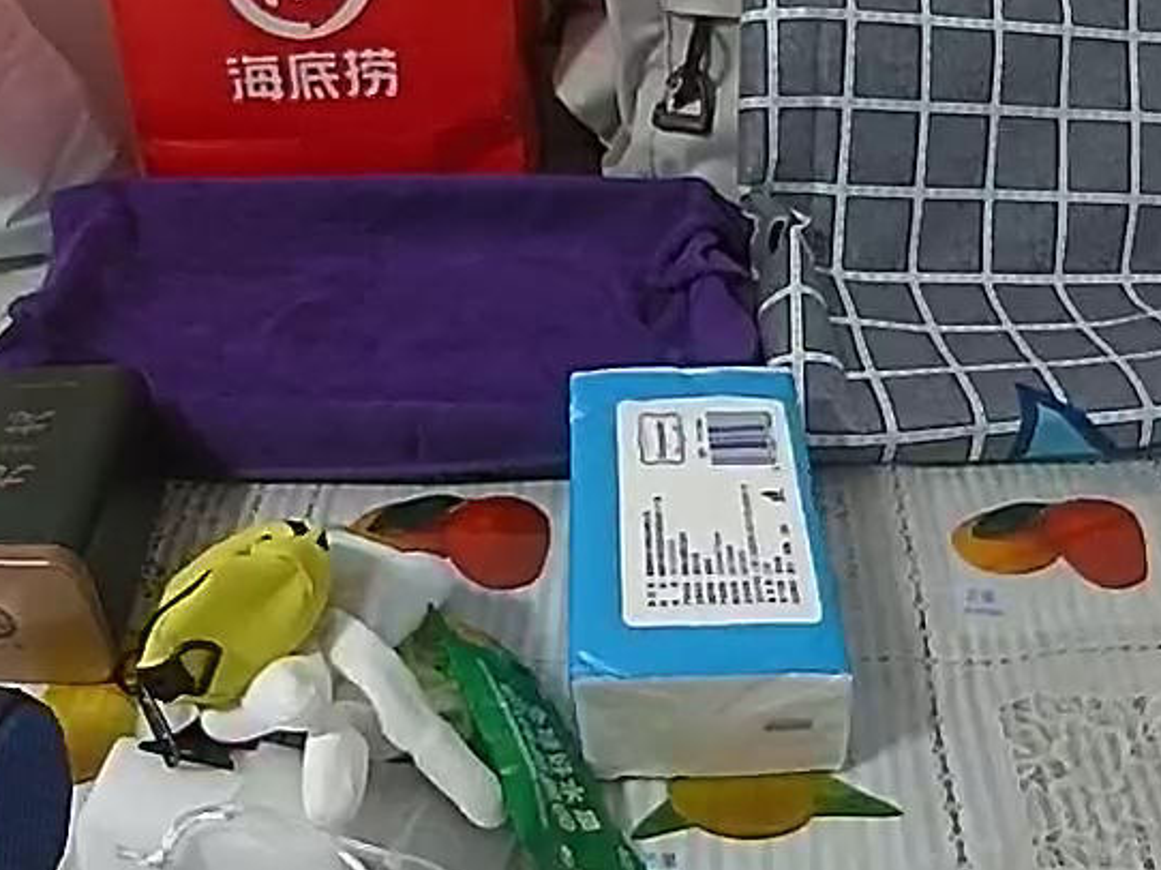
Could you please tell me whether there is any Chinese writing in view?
Yes, there is.
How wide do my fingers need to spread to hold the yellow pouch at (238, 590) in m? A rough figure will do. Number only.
0.04
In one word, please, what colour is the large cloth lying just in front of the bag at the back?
Purple
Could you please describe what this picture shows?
A fruit-patterned tablecloth holds a blue and white pack, a dark box, a soft yellow and white item and a green packet, with a purple cloth, a red bag and grey checked fabric behind them.
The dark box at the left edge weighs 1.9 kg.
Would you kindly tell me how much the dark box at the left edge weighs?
It weighs 1.9 kg.
